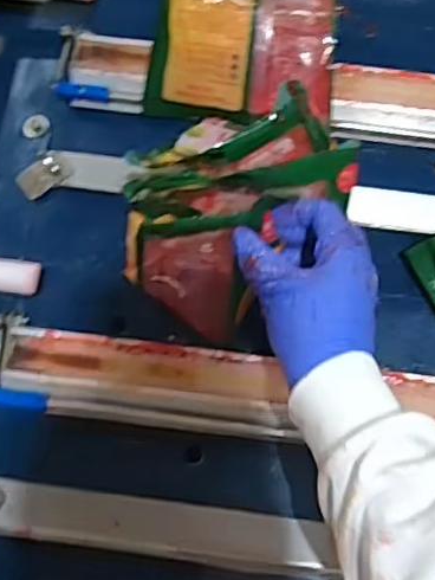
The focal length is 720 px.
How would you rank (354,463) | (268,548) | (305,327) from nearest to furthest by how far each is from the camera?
(354,463) → (305,327) → (268,548)

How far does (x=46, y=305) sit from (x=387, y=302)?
0.833ft

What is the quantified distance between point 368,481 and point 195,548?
0.624ft

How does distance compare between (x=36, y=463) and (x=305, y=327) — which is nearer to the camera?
(x=305, y=327)

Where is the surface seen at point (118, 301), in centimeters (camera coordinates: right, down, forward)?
(-7.3, 0.8, 53.9)

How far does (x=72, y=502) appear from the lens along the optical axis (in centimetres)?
51.0

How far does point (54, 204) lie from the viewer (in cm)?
56.3

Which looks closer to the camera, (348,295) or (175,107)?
(348,295)

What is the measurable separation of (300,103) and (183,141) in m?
0.105

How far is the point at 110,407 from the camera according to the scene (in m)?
0.504

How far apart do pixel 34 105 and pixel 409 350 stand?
34.8 cm

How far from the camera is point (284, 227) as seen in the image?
475 mm

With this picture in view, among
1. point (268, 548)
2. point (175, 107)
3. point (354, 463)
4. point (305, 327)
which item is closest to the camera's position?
point (354, 463)

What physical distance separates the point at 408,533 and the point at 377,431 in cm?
5.2

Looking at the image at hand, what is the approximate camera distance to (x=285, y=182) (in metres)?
0.455

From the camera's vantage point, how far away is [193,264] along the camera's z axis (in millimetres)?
505

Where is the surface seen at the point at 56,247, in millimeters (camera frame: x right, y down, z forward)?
(-122, -32, 552)

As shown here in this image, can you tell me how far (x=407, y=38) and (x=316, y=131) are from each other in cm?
19.8

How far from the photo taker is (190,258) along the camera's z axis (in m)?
0.504

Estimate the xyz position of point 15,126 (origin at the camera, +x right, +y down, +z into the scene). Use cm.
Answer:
(-16.1, -13.2, 58.1)

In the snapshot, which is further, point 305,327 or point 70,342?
point 70,342

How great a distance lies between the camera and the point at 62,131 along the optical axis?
57.4 cm

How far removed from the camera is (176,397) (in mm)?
501
